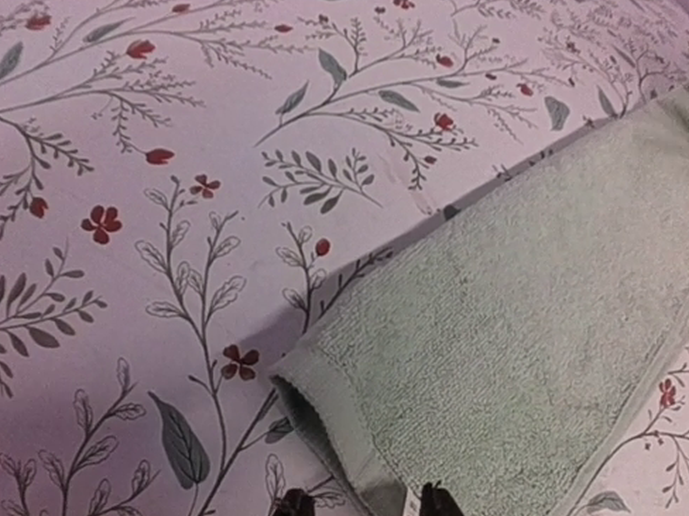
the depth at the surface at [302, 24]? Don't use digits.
Twenty-six centimetres.
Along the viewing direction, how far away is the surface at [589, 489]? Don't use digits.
Seventeen centimetres.
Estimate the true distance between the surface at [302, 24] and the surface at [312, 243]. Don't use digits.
Fourteen centimetres.
